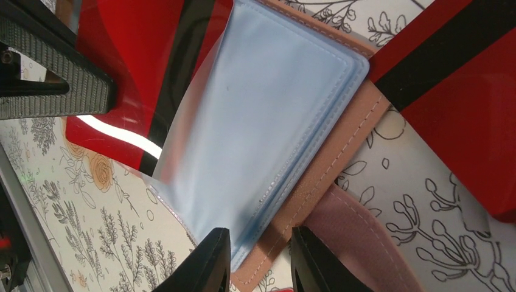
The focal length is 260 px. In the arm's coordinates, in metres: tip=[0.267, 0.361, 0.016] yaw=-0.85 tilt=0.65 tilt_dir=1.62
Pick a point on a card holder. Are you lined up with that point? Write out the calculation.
Card holder: at (287, 75)
Spot straight below the gripper: (266, 240)
Offset right in the image ≈ 0.010 m
Offset up in the image ≈ 0.059 m
Image right, in the arm's axes = (cos(yaw), sin(yaw)) = (cos(-0.85), sin(-0.85)) = (0.660, -0.751)
Image up, in the arm's axes = (-sin(yaw), cos(yaw)) = (0.751, 0.660)
Move = offset right × image right + offset up × image up = 0.010 × (0.660, -0.751) + 0.059 × (0.751, 0.660) = (0.051, 0.031) m
Target = tip + move = (0.267, 0.361) + (0.051, 0.031) = (0.318, 0.392) m
Length of the move = √(0.051² + 0.031²) = 0.060 m
Lined up (within 0.02 m)? 0.060 ≥ 0.02, so no
